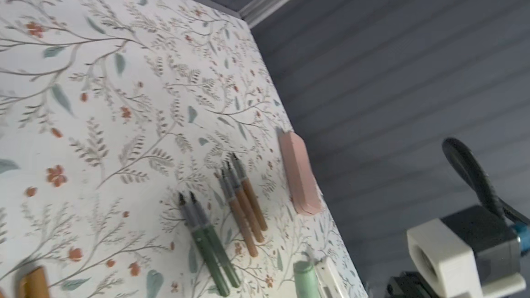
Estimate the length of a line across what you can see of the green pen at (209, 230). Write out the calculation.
True size ≈ 12.0 cm
Edge pixels: (191, 192), (237, 287)
Size in pixels = √((237 − 191)² + (287 − 192)²) = 106 px
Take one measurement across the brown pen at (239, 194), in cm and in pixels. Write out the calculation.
True size ≈ 11.8 cm
Edge pixels: (226, 163), (261, 242)
Size in pixels = √((261 − 226)² + (242 − 163)²) = 86 px
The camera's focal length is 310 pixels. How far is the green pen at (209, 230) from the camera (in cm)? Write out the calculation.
Distance from the camera = focal length × true size / size in pixels = 310 × 12.0 / 106 = 35.1 cm
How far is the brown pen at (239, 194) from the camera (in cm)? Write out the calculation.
Distance from the camera = focal length × true size / size in pixels = 310 × 11.8 / 86 = 42.5 cm
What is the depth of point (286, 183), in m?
0.606
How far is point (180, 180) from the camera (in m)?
0.364
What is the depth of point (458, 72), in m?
0.636
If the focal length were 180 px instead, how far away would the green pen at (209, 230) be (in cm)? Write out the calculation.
Distance from the camera = focal length × true size / size in pixels = 180 × 12.0 / 106 = 20.4 cm
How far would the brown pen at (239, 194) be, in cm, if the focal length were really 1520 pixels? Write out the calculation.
Distance from the camera = focal length × true size / size in pixels = 1520 × 11.8 / 86 = 208.6 cm
